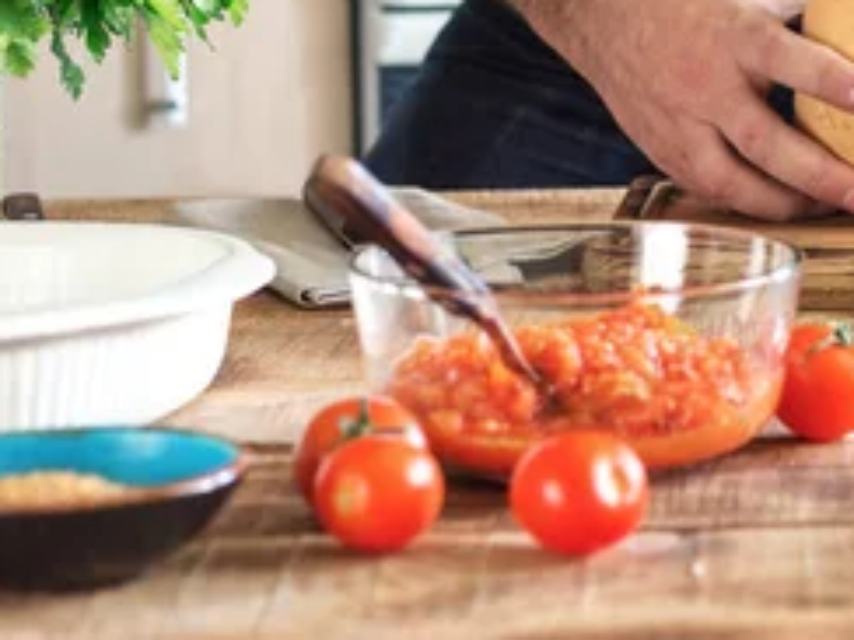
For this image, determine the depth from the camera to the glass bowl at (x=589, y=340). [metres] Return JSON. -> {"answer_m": 1.464}
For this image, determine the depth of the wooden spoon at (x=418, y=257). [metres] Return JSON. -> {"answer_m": 1.436}
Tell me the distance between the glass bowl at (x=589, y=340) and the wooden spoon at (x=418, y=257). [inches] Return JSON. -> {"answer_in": 2.9}
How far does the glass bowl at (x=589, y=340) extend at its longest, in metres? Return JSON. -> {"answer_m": 0.158}
